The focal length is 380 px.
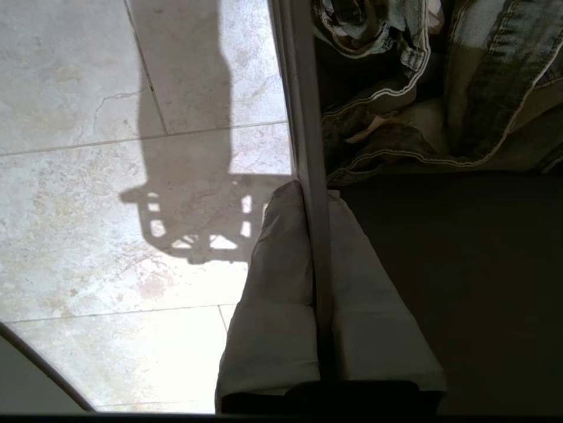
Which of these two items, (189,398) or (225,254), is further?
(189,398)

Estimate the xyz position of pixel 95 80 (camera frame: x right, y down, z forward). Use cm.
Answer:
(-22.6, -15.9, 45.4)

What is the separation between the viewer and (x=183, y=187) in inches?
21.44

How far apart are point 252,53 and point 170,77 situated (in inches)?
4.06

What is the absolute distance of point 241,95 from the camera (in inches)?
18.56

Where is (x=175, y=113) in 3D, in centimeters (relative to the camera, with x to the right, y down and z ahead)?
(-13.6, -12.4, 48.2)

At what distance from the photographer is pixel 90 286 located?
2.159 feet

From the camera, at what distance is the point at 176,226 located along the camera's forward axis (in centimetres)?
58.5

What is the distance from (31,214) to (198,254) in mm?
258

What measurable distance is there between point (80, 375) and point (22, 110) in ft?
2.000

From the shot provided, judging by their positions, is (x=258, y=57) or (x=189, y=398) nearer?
(x=258, y=57)

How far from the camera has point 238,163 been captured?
52.5cm

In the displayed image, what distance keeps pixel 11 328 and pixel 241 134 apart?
24.38 inches

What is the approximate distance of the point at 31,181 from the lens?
1.748 feet

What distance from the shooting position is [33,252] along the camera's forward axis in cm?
60.9

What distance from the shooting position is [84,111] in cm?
47.5

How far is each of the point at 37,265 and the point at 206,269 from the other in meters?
0.285

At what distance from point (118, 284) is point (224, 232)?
22.7 cm

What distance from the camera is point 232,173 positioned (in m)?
0.535

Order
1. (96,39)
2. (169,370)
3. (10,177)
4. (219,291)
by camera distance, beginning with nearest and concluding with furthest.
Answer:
(96,39)
(10,177)
(219,291)
(169,370)

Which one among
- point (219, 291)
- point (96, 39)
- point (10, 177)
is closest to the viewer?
point (96, 39)

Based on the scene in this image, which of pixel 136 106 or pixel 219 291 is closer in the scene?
pixel 136 106

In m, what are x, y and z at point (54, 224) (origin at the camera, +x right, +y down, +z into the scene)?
(-0.353, 0.019, 0.576)
